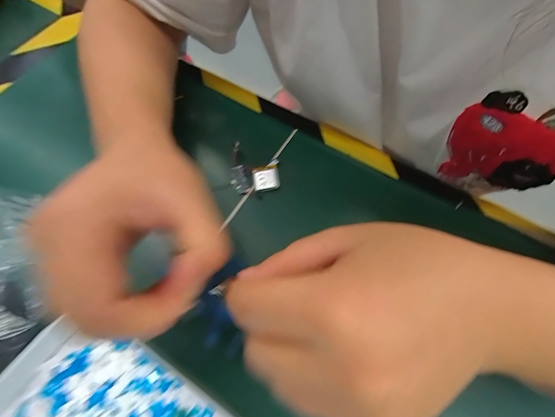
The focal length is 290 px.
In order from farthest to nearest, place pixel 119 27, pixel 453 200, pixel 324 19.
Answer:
1. pixel 453 200
2. pixel 119 27
3. pixel 324 19

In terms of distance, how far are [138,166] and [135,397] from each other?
158 mm

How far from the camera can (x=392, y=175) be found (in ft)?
0.886

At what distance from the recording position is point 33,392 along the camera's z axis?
0.195 meters

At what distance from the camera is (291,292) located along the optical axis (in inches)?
4.35

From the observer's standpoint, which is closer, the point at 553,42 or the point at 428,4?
the point at 553,42

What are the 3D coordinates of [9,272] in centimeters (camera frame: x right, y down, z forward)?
(-20.5, 4.9, 22.2)

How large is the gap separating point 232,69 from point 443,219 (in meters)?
0.361

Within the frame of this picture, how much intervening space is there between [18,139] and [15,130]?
0.044ft

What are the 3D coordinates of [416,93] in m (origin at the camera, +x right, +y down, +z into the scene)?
(0.101, -0.083, 0.210)

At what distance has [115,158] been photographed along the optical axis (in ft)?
0.491

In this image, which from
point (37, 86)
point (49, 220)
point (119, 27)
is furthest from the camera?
point (37, 86)

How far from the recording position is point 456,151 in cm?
21.0

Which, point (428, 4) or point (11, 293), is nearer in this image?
point (428, 4)

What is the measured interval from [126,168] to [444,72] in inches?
7.90

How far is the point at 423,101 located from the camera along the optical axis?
0.210m

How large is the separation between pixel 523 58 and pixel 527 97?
2.1 centimetres

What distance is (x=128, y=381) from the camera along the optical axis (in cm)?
19.9

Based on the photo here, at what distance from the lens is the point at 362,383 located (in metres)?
0.092

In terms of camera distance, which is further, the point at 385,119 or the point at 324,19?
the point at 385,119

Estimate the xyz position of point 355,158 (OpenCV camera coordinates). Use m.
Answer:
(0.075, -0.048, 0.280)

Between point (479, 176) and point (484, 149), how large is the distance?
0.031 m

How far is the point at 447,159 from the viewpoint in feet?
0.731
